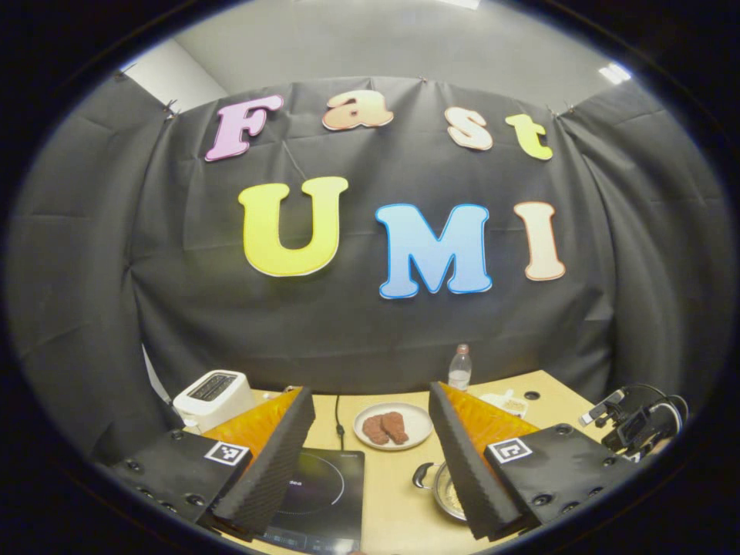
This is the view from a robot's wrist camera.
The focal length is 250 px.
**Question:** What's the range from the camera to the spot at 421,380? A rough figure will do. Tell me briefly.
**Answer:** 73 cm, roughly.

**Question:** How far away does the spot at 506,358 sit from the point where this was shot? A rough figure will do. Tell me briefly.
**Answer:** Close to 72 cm.

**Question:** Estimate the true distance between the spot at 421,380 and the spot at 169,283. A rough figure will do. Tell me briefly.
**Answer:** ~93 cm

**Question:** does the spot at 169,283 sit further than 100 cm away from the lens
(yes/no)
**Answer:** No.

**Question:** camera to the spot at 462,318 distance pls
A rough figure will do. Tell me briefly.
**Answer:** Close to 70 cm.

